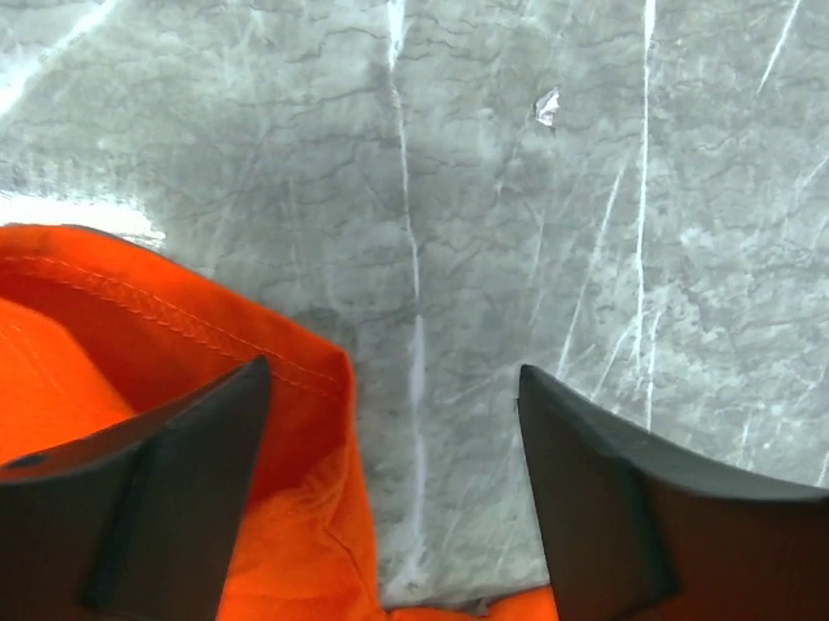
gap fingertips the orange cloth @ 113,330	0.08 m
